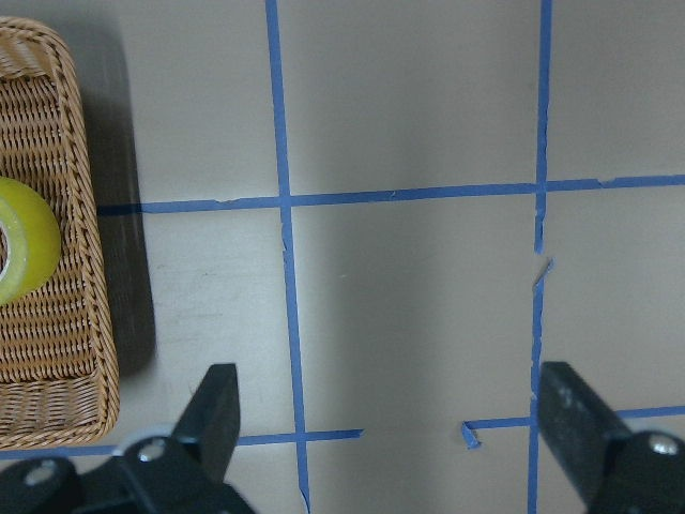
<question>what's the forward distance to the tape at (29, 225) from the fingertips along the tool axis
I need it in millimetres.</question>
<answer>252</answer>
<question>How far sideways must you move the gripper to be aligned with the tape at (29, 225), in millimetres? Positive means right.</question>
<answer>-282</answer>
